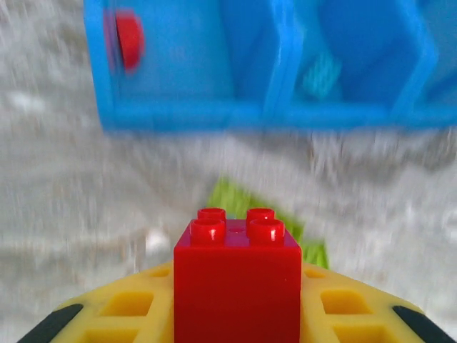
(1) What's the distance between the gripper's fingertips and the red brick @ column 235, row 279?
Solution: 2.9 cm
